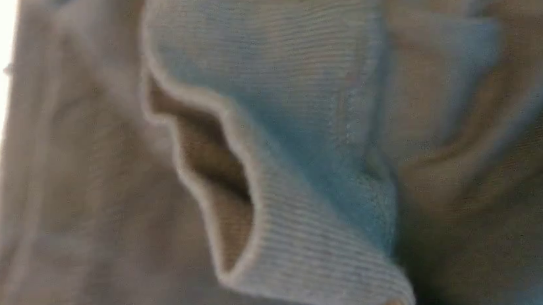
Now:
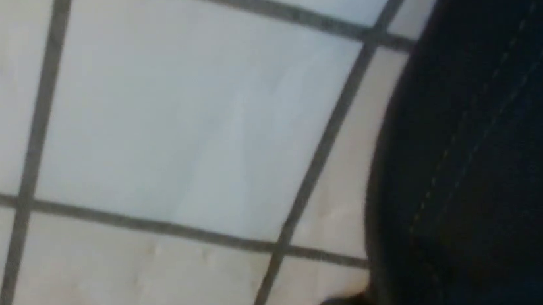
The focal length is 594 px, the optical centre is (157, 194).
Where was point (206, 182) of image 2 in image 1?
out of view
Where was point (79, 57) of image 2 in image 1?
out of view
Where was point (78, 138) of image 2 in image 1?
out of view
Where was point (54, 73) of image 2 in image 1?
out of view
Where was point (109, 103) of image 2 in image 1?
out of view
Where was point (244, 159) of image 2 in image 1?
out of view
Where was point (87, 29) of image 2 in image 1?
out of view
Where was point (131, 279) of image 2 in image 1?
out of view
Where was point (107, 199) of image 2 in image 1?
out of view
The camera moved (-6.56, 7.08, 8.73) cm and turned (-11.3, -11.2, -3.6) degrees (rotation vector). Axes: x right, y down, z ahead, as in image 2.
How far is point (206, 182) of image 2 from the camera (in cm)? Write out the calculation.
Match in image 1: out of view, so can't triangulate
Estimated depth ≈ 10.7 cm
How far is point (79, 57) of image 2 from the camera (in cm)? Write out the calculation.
Match in image 1: out of view, so can't triangulate
Estimated depth ≈ 9.4 cm
